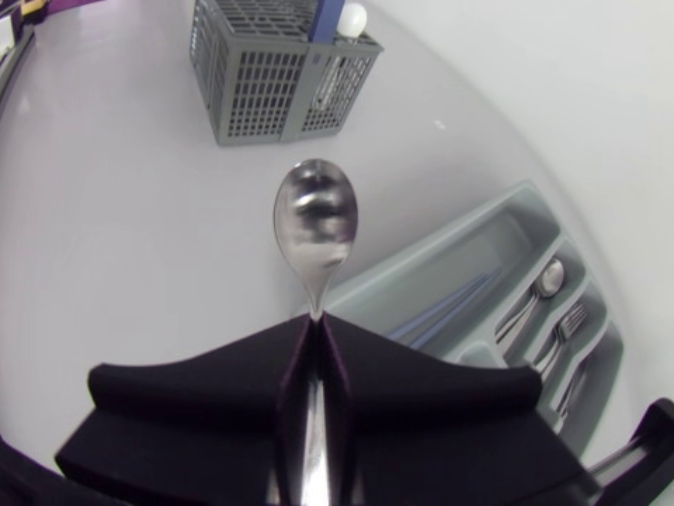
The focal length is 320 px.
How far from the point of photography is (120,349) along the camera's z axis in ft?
0.567

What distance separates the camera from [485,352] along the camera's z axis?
8.71 inches

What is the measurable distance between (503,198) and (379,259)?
0.158 metres

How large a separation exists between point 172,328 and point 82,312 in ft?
0.234

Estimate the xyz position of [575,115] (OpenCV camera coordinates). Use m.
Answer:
(0.480, -0.262, 0.462)

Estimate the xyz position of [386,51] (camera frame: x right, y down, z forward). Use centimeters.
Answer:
(10.7, -40.8, 55.4)

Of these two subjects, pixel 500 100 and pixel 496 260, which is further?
pixel 500 100

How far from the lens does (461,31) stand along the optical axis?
0.592m

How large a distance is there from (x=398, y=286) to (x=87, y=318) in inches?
9.79

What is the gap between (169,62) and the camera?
1.070 feet

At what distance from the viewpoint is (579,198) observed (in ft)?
1.693

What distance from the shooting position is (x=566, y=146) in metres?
0.505

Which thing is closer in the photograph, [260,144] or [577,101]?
[260,144]

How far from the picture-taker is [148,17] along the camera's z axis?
37.6cm

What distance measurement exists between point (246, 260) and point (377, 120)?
27.0 cm

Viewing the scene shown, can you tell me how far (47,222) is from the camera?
18.4 centimetres

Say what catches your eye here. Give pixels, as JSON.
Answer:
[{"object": "spoon", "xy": [315, 224]}]

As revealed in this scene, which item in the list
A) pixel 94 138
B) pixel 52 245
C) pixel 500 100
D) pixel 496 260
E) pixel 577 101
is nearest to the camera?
pixel 52 245
